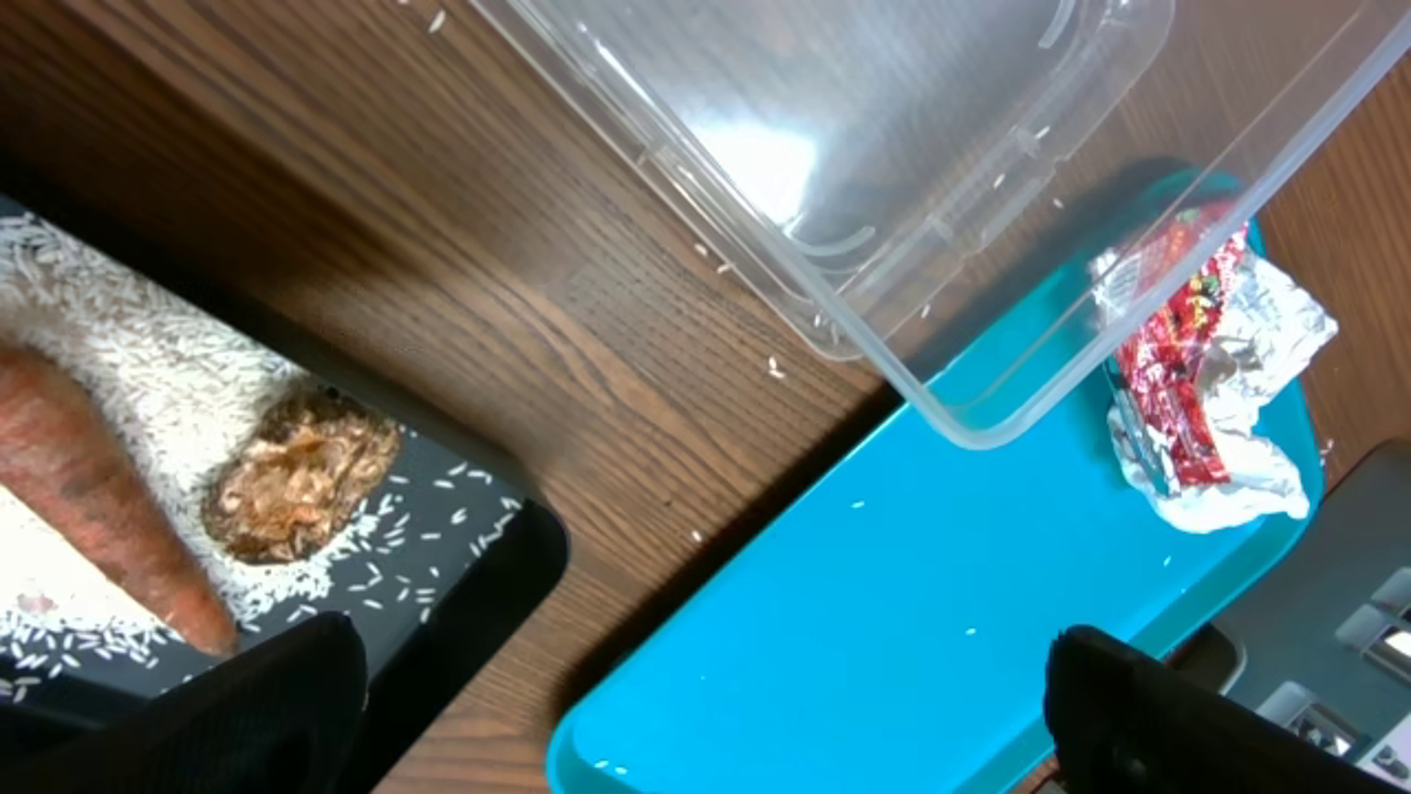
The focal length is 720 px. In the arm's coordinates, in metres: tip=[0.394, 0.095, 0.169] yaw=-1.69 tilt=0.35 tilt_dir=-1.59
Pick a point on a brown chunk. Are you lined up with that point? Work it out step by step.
Brown chunk: pixel (311, 466)
Going straight down, the gripper lands at: (533, 300)
Gap right in the image ≈ -0.073 m
Gap up in the image ≈ -0.039 m
Image right, in the arm's axes = (cos(yaw), sin(yaw)) = (cos(-1.69), sin(-1.69)) = (-0.119, -0.993)
Image up, in the arm's axes = (-sin(yaw), cos(yaw)) = (0.993, -0.119)
Move = gap right * image right + gap up * image up = -0.073 * (-0.119, -0.993) + (-0.039) * (0.993, -0.119) = (-0.030, 0.077) m
New position = tip + move = (0.394, 0.095) + (-0.030, 0.077) = (0.364, 0.172) m
Length of the move = sqrt((-0.030)^2 + 0.077^2) = 0.083 m
Lined up (within 0.02 m)? 0.083 >= 0.02, so no
